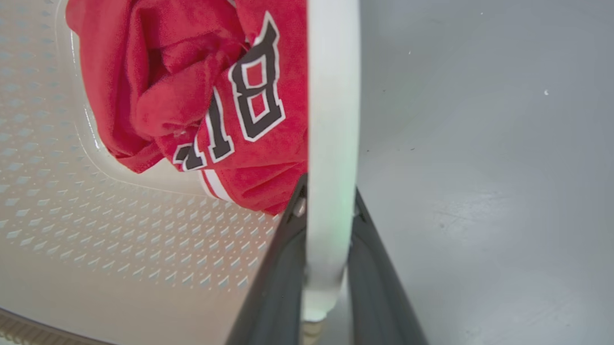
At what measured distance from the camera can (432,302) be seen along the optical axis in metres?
0.319

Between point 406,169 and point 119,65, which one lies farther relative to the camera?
point 406,169

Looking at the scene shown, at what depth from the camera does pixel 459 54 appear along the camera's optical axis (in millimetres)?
215

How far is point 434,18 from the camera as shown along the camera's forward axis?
0.210 metres

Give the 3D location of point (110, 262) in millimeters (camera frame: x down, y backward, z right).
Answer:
(68, -215, -149)

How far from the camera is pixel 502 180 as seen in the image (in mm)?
251

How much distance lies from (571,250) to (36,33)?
0.534 metres

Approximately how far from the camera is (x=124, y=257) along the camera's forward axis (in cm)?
22.1

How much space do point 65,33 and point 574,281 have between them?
1.796 ft

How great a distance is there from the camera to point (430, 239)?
0.952 ft

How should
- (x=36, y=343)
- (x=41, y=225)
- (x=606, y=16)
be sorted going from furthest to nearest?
(x=41, y=225)
(x=606, y=16)
(x=36, y=343)

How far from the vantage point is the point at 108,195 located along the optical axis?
0.874 ft

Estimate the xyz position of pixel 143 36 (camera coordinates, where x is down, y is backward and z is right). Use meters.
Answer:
(-0.075, -0.152, -0.090)

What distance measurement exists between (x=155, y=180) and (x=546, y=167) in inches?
14.61

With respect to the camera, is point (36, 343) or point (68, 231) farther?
point (68, 231)

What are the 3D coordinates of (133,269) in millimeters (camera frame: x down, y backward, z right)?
(72, -211, -129)

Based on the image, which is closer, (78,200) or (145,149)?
(145,149)

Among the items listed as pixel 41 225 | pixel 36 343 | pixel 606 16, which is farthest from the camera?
pixel 41 225

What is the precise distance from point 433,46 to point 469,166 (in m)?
0.115

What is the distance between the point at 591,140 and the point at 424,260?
0.189 meters

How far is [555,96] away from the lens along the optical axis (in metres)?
0.211

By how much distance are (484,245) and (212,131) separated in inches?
11.14

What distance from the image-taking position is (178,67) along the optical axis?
6.05 inches
